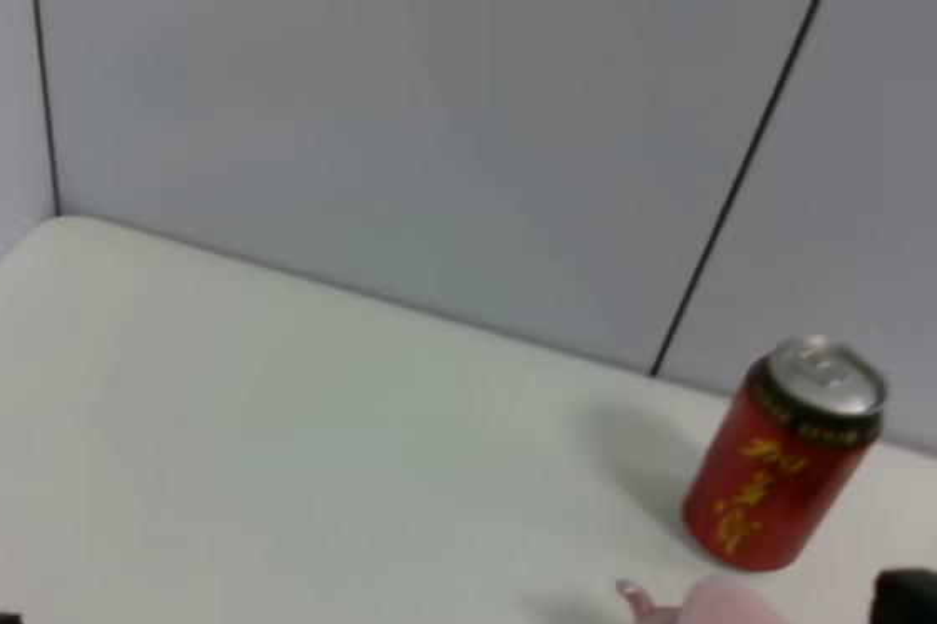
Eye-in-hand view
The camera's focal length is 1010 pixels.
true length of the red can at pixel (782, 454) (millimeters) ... 122
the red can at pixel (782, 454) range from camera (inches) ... 19
